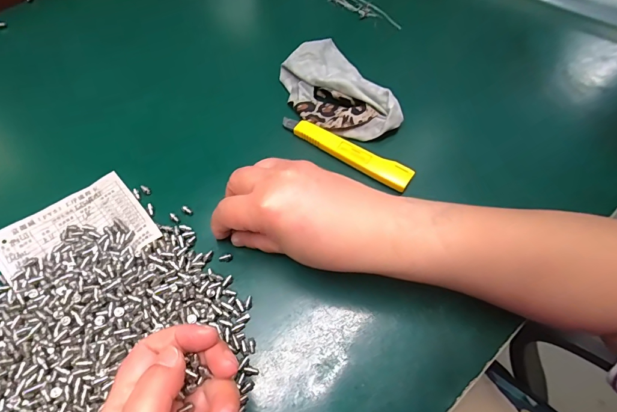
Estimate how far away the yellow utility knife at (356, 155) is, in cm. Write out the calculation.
Opposite edges: (282, 119), (409, 183)
True span across the line of sight ~ 12.6 cm
Apparent span = sqrt((409 - 282)**2 + (183 - 119)**2) = 142 px
Focal length ~ 360 px
Depth = focal length * true span / apparent span = 360 * 12.6 / 142 = 31.9 cm
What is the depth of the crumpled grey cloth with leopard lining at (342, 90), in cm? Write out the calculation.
Opposite edges: (289, 54), (383, 135)
True span across the line of sight ~ 11.9 cm
Apparent span = sqrt((383 - 289)**2 + (135 - 54)**2) = 124 px
Depth = focal length * true span / apparent span = 360 * 11.9 / 124 = 34.5 cm
